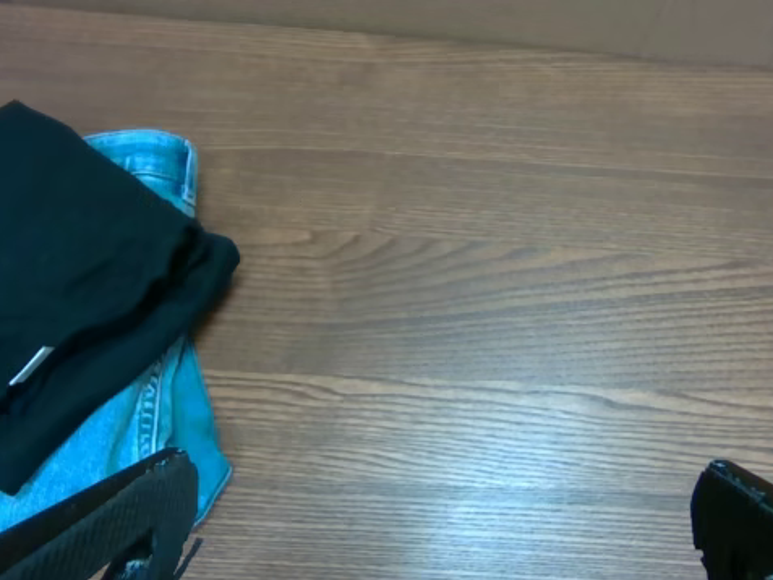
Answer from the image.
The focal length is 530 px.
Vertical direction of the light blue garment at column 158, row 415 from the dark garment at column 78, row 269 in the frame: down
The gripper lines up with the light blue garment at column 158, row 415 by moving to the left.
To be in the horizontal centre of the wrist-camera image, the dark garment at column 78, row 269 would need to be nudged to the right.
